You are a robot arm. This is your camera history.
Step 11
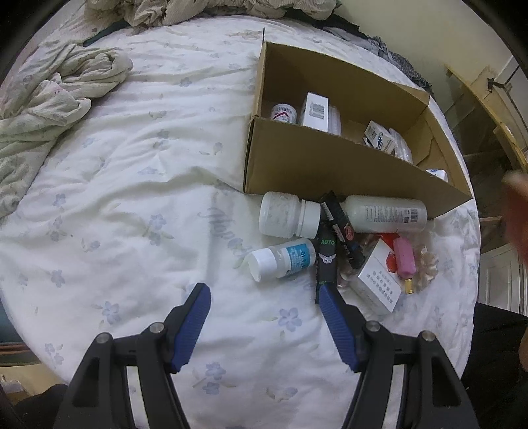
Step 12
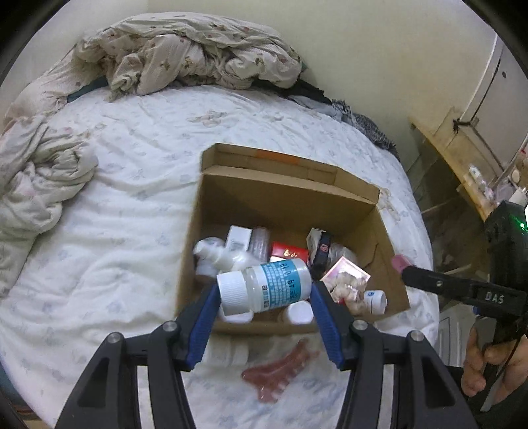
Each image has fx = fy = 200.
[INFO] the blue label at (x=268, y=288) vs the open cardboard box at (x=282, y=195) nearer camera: The blue label.
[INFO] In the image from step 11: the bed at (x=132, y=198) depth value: 16.7 centimetres.
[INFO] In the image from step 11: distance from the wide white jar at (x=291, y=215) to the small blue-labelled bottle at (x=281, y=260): 3.8 centimetres.
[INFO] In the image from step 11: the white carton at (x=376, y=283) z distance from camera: 16.8 centimetres.
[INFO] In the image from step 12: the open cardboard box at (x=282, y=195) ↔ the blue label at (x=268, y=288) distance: 19.9 centimetres.
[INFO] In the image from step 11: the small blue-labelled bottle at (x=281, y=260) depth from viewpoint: 15.8 centimetres.
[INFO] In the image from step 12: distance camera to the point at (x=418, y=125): 65.9 centimetres.
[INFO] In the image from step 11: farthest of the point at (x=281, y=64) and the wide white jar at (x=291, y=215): The point at (x=281, y=64).
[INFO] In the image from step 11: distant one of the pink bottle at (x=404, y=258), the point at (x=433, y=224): The point at (x=433, y=224).
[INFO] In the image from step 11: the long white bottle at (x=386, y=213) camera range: 17.1 centimetres.
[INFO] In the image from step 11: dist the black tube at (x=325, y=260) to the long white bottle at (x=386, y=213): 7.7 centimetres.
